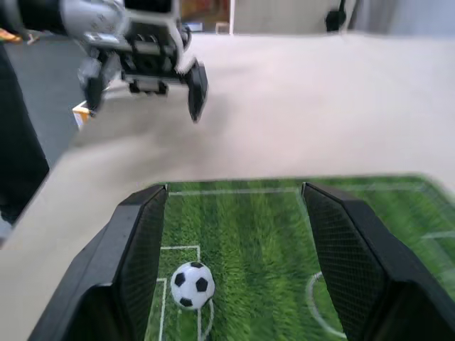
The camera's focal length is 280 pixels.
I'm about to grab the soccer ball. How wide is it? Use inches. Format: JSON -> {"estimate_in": 0.9}
